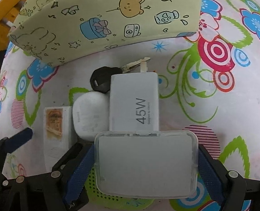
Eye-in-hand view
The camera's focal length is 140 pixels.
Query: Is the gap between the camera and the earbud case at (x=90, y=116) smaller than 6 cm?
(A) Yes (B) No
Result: B
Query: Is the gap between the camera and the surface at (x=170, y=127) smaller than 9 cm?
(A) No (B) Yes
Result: A
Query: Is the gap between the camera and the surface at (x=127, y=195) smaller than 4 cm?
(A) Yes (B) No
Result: B
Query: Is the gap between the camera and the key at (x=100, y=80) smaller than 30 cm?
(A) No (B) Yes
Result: B
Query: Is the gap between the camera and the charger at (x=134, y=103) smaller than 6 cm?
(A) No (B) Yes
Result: A
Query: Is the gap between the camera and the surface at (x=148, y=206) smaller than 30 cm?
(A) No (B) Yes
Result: B
